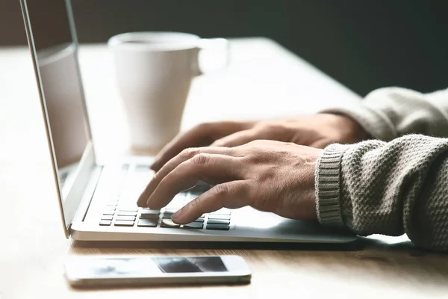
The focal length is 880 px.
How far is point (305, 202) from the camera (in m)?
0.683
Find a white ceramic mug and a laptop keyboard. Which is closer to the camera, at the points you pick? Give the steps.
White ceramic mug: at (157, 81), depth ≈ 88.5 cm
Laptop keyboard: at (163, 214), depth ≈ 70.2 cm
Compare the depths: 70.2 < 88.5
Answer: laptop keyboard
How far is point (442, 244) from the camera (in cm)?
65.8
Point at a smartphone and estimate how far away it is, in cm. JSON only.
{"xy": [155, 270], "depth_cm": 62.2}
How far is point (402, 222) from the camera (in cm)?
66.5
